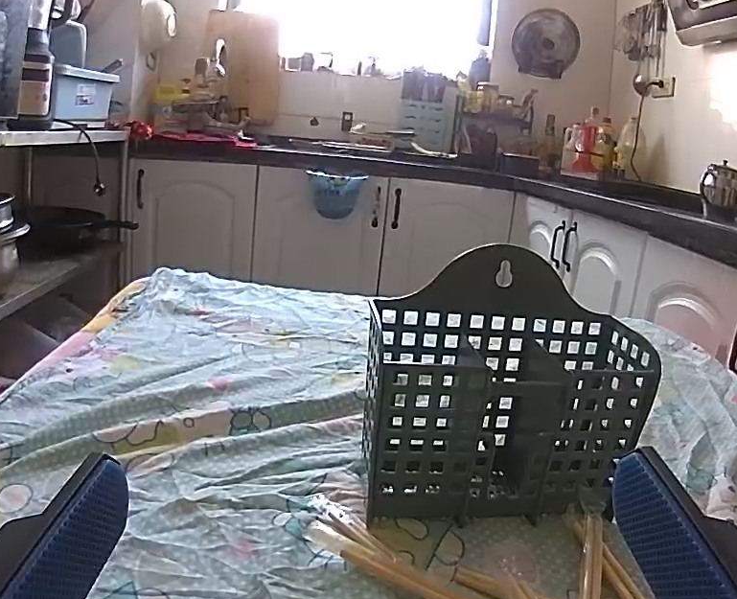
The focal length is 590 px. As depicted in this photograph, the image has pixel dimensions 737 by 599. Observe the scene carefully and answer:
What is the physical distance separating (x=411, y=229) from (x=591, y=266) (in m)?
0.682

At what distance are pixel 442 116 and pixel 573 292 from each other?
1.152 meters

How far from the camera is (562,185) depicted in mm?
1476

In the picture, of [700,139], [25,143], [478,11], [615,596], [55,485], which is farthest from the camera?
[478,11]

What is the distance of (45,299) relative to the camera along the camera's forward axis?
141.3 cm

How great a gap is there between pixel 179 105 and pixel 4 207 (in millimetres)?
1184

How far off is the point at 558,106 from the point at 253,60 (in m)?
1.245

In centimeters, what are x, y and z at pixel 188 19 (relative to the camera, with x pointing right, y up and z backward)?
(-71.8, 112.1, -210.4)

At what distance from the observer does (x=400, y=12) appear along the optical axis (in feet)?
7.408

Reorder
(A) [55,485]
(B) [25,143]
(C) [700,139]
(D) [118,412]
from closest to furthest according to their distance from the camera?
(A) [55,485], (D) [118,412], (B) [25,143], (C) [700,139]

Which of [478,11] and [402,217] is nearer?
[402,217]

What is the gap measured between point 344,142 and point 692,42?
1272 mm

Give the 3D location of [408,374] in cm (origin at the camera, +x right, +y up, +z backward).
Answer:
(2.1, -4.0, -31.4)

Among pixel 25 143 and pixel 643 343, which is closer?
pixel 643 343

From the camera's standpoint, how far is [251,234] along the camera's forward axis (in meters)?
1.815

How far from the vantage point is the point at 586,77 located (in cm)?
224.3

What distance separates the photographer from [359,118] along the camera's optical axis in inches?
89.59

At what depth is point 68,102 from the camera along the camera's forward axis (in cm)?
135.7

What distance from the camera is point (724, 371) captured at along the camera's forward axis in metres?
0.620

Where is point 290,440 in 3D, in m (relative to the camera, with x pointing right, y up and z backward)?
(-0.057, -0.103, -0.424)

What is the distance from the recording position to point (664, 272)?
3.231 feet

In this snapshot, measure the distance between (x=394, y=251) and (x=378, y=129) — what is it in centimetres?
66.1

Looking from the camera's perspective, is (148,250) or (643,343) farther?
(148,250)
